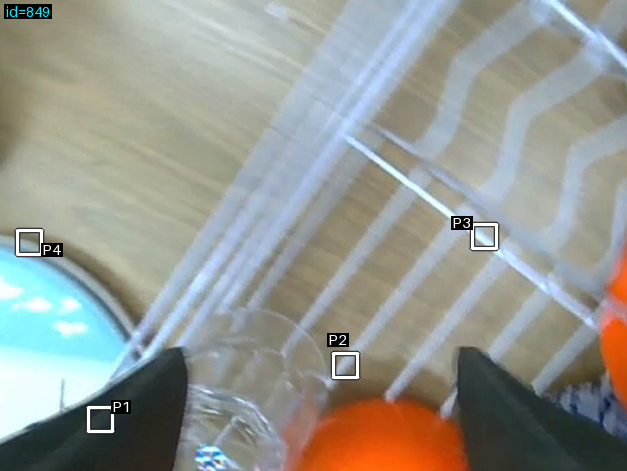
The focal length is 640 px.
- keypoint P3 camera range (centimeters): 34.6
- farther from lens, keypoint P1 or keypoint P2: keypoint P2
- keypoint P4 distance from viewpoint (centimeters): 38.3
